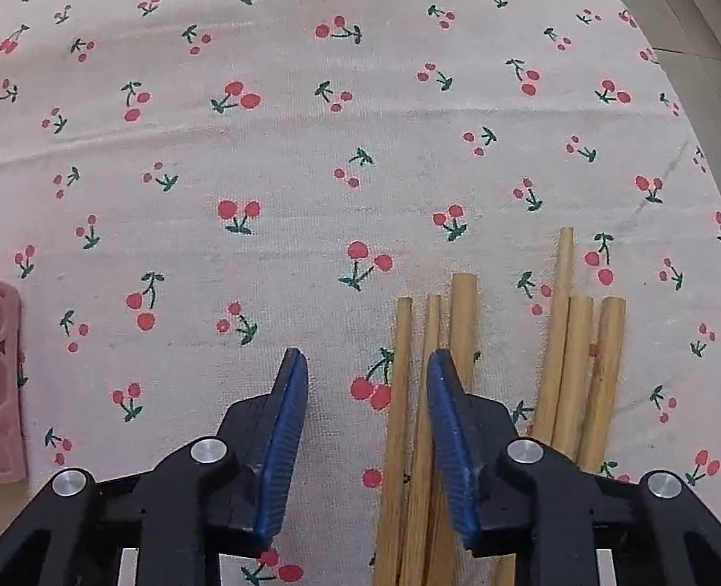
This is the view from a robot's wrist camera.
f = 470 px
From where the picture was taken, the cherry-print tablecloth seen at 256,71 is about 153 millimetres away.
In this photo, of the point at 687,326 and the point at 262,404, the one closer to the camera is the point at 262,404.
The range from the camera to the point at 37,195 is 143 millimetres.
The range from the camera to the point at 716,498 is 126 millimetres.
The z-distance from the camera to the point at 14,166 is 145 millimetres.
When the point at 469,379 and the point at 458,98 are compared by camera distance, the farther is the point at 458,98.
